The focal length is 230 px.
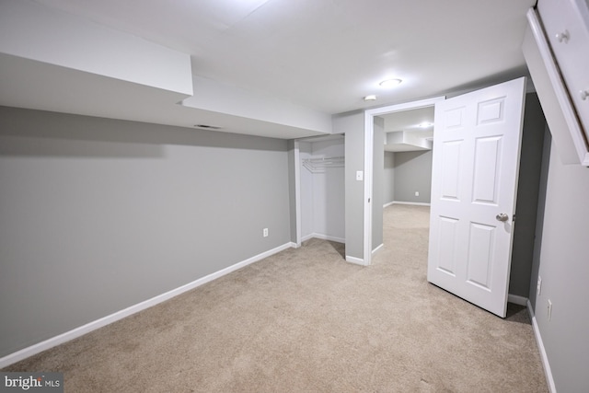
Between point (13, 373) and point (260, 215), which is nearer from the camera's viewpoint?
point (13, 373)

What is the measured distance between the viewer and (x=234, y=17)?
3.86 ft

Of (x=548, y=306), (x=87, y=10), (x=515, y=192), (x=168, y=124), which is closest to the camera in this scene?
(x=87, y=10)

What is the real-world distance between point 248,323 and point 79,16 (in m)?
2.33

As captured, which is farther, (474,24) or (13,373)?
(13,373)

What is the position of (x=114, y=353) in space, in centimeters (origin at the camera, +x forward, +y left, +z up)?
(179, 138, -121)

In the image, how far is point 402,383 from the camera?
4.84 feet

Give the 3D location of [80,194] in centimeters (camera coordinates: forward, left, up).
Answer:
(196, 180, 2)

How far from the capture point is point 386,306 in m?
2.29

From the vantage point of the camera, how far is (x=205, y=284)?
2824mm

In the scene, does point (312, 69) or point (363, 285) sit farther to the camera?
point (363, 285)

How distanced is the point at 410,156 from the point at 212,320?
787 centimetres

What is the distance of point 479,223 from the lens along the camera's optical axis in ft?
7.09

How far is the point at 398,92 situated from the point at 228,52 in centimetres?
177

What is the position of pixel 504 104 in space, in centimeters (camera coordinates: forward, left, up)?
(192, -173, 76)

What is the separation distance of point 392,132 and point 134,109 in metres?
5.19

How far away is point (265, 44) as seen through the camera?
4.71 feet

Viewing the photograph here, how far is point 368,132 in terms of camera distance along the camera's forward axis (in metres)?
3.07

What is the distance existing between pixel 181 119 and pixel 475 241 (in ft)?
9.80

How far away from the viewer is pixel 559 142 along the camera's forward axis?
1.31 m

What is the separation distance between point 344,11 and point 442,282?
8.82ft

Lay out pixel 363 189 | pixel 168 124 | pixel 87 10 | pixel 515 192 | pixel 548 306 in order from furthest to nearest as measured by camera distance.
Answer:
pixel 363 189 → pixel 168 124 → pixel 515 192 → pixel 548 306 → pixel 87 10

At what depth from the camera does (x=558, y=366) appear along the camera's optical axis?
132 cm
